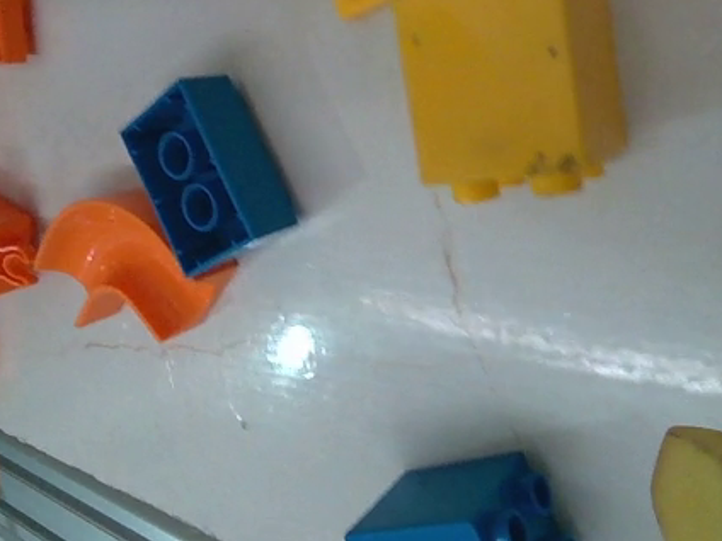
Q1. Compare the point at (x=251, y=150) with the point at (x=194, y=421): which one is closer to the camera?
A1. point at (x=251, y=150)

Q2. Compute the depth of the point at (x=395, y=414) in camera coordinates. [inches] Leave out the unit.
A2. 7.5

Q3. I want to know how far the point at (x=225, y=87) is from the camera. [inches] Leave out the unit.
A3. 7.1

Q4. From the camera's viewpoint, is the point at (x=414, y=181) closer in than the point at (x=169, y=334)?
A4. Yes.

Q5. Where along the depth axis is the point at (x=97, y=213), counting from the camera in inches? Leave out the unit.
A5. 8.6

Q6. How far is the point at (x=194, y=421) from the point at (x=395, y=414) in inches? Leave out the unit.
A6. 3.4

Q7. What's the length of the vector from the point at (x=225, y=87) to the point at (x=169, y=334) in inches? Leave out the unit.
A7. 3.2

